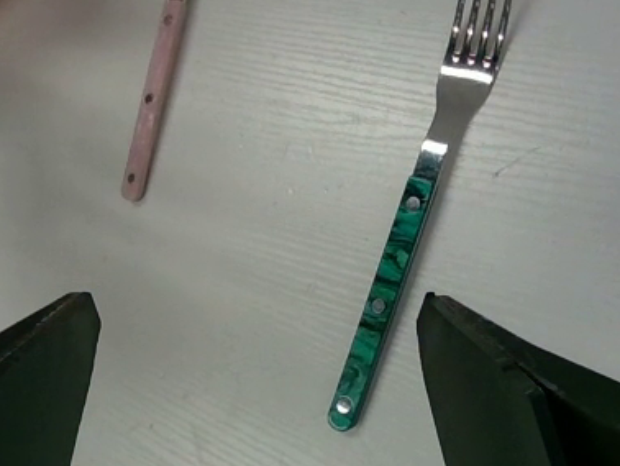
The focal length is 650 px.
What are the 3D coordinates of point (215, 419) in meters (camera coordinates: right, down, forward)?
(-0.047, 0.091, 0.316)

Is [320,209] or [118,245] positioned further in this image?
[118,245]

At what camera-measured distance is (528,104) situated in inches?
10.93

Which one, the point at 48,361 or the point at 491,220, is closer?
the point at 48,361

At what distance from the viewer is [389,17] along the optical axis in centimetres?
30.9

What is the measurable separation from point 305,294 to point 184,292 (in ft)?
0.23

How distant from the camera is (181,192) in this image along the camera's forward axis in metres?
0.34

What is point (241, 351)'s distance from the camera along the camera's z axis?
0.32m

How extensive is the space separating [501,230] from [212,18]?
0.638ft

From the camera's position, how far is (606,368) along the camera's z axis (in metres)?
0.25

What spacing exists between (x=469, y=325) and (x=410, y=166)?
18.1cm

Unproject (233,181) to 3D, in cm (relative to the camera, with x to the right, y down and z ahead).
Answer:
(-4.0, -2.7, 33.3)

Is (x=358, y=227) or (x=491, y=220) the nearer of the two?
(x=491, y=220)

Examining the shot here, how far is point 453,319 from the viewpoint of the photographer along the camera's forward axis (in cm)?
12.5

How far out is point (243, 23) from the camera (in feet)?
1.13

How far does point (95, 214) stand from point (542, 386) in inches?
12.59

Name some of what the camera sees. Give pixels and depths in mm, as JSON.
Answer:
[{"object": "teal-handled fork", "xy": [410, 237], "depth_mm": 279}, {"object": "pink-handled fork", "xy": [164, 48], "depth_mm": 354}]

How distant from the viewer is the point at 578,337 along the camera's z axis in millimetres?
257
